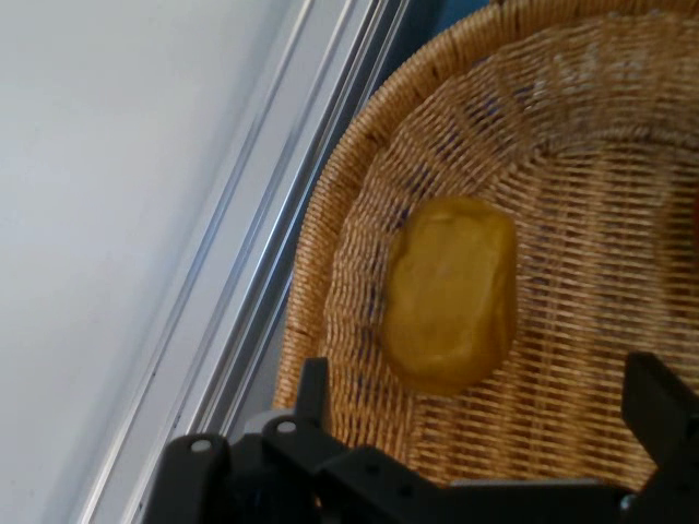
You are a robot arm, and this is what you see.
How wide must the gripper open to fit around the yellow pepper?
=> ~58 mm
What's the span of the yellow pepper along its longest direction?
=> ~91 mm
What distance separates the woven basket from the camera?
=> ~335 mm
